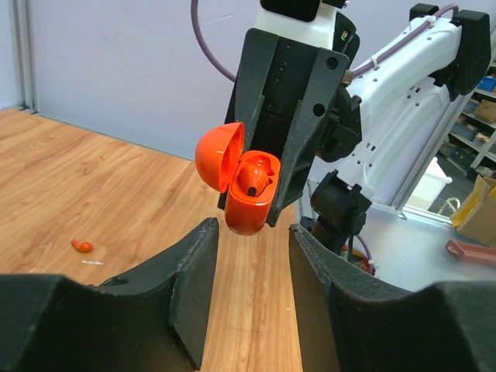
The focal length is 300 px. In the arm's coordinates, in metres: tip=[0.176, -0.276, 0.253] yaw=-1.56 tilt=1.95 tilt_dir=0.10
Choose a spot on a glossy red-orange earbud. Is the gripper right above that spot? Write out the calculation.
Glossy red-orange earbud: at (256, 177)
Going straight down, the gripper lands at: (251, 226)
Gap right in the image ≈ -0.005 m
Gap up in the image ≈ -0.005 m (measured parallel to the ground, though from here the point appears above the landing spot)
Image right, in the arm's axes = (cos(yaw), sin(yaw)) = (cos(-1.56), sin(-1.56)) = (0.011, -1.000)
Image up, in the arm's axes = (-sin(yaw), cos(yaw)) = (1.000, 0.011)
Move = gap right × image right + gap up × image up = -0.005 × (0.011, -1.000) + (-0.005) × (1.000, 0.011) = (-0.005, 0.005) m
New position = tip + move = (0.176, -0.276) + (-0.005, 0.005) = (0.171, -0.271) m
Distance to move = √((-0.005)² + 0.005²) = 0.007 m
Lined up (within 0.02 m)? 0.007 < 0.02, so yes
